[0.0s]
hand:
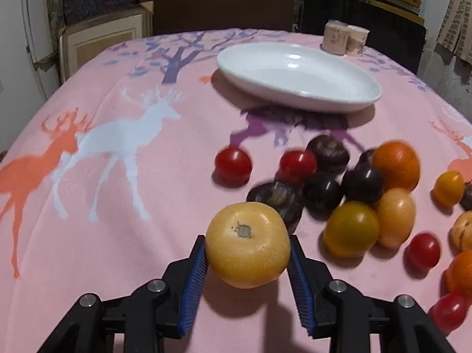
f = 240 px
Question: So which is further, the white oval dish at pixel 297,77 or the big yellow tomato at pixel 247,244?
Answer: the white oval dish

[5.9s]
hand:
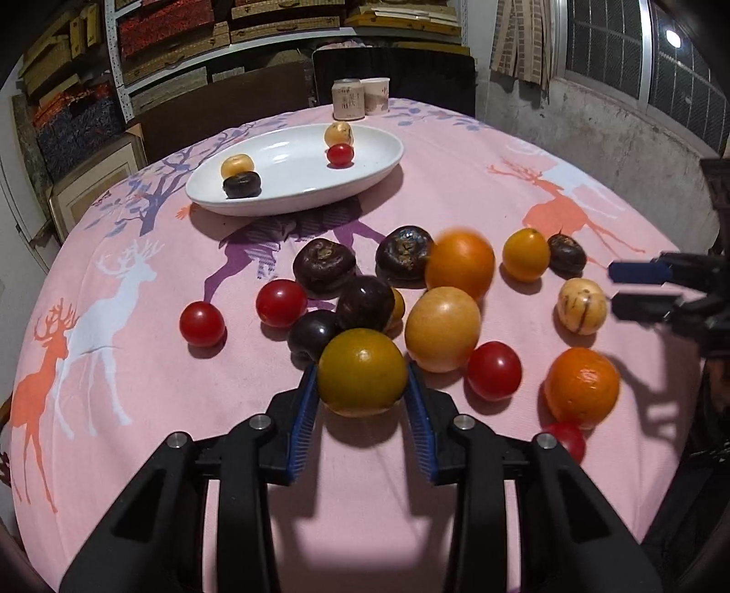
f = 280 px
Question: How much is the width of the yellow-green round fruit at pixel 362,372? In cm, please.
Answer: around 3.6 centimetres

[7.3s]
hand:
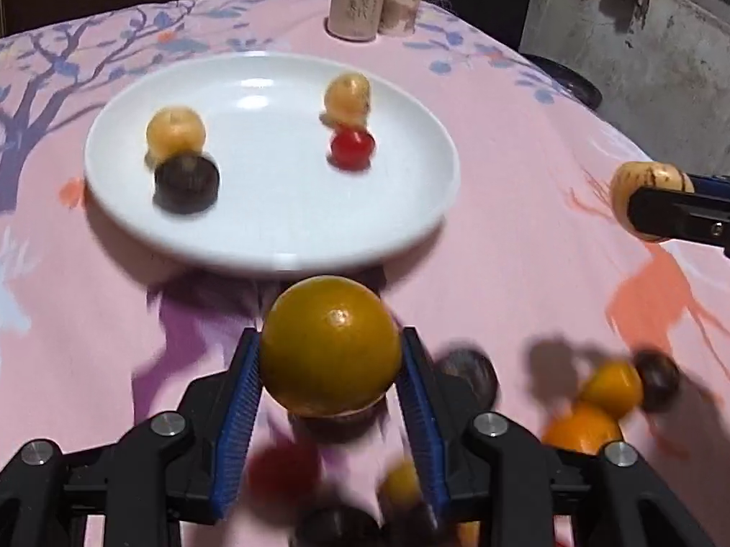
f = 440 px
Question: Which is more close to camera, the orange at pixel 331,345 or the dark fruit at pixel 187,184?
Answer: the orange

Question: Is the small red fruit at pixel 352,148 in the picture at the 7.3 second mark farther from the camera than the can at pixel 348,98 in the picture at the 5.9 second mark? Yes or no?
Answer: no

